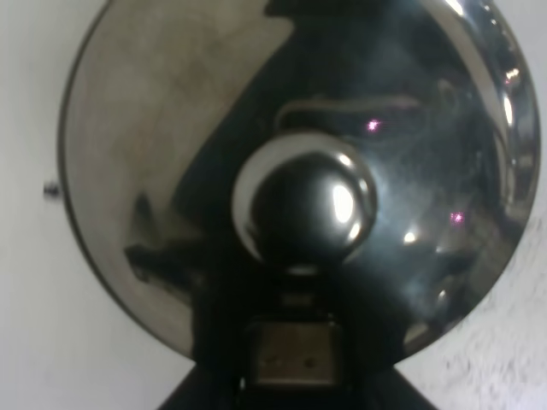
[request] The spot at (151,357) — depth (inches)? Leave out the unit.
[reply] 10.4
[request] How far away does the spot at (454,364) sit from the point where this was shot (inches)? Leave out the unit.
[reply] 9.5
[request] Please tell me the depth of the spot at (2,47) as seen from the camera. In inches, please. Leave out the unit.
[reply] 10.5
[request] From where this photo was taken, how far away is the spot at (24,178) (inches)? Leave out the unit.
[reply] 10.5
